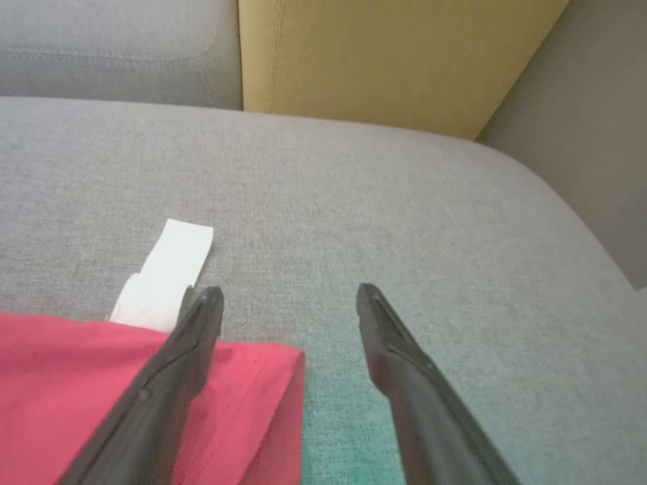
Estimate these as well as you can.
white tag position in the image ... [170, 269]
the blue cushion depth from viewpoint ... not visible
